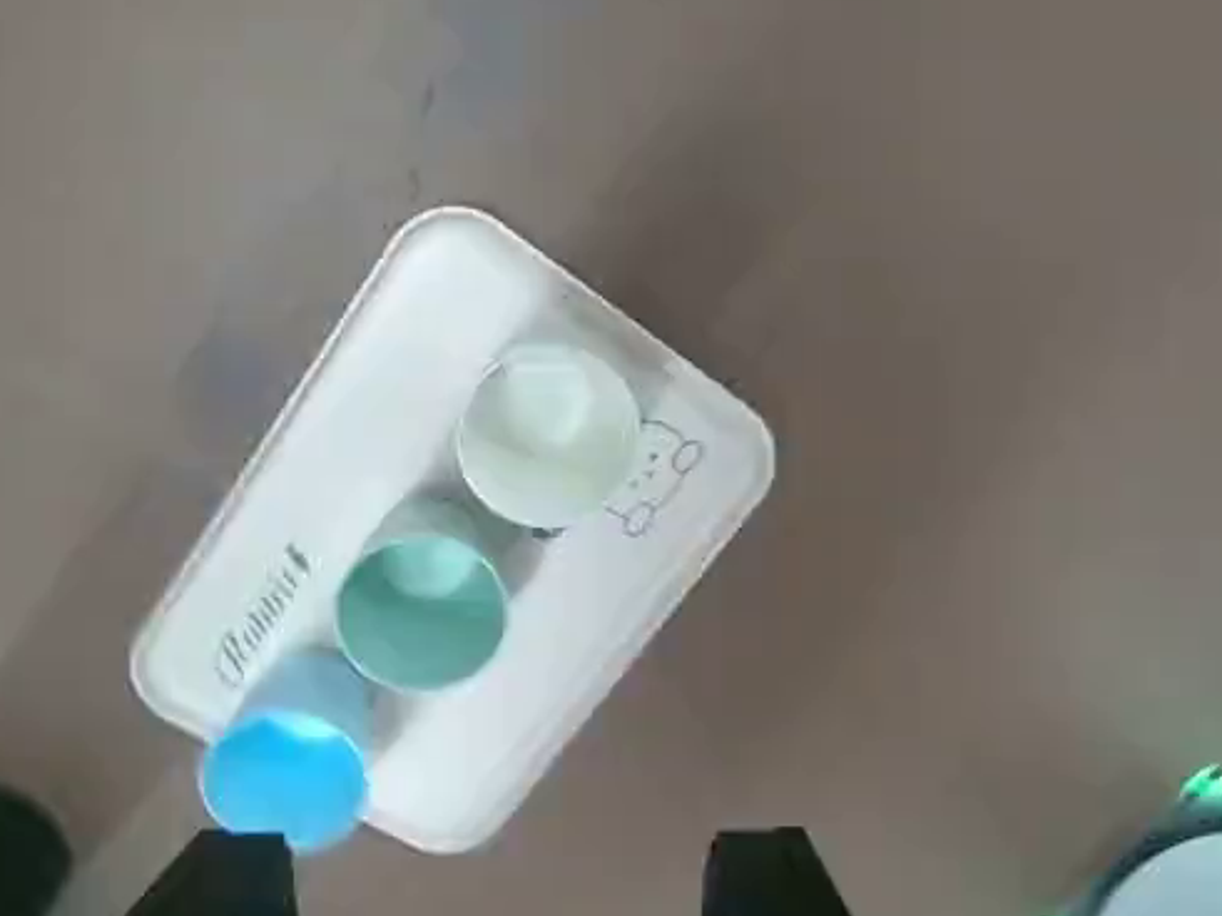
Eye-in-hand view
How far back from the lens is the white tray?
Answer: Approximately 450 mm
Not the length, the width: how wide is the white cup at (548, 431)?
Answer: Approximately 76 mm
